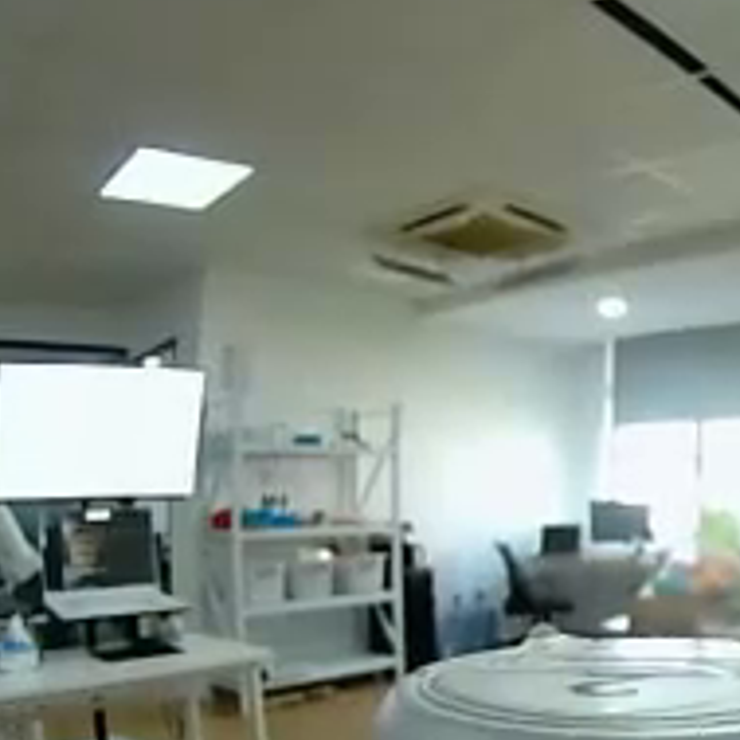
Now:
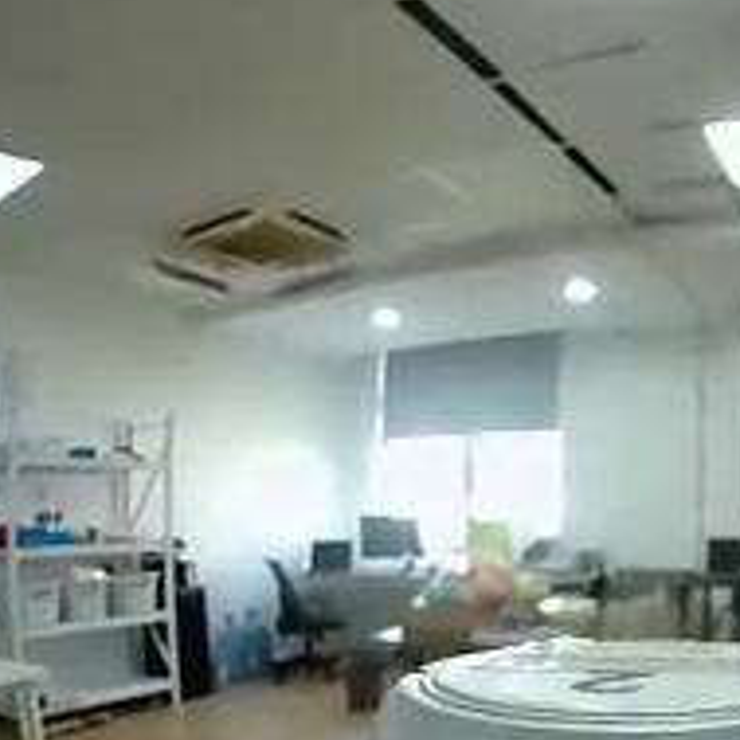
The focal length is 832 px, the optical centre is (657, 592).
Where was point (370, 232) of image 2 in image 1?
[590, 224]
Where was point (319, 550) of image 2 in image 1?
[548, 533]
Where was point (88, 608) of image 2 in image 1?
[314, 588]
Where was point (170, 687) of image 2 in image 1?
[394, 664]
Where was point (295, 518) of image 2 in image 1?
[526, 502]
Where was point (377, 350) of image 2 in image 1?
[605, 338]
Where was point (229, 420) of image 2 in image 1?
[457, 407]
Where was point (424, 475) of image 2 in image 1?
[656, 461]
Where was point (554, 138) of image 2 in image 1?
out of view
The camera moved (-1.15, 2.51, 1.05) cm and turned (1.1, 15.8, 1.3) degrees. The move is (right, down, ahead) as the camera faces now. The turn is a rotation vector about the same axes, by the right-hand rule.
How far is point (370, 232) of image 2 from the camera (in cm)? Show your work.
Same point in image 1: (590, 224)
Lens distortion: too large to triangulate
Depth by eye ≈ 389.4 cm
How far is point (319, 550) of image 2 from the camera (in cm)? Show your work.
Same point in image 1: (548, 533)
Lens distortion: too large to triangulate
Depth by eye ≈ 547.3 cm
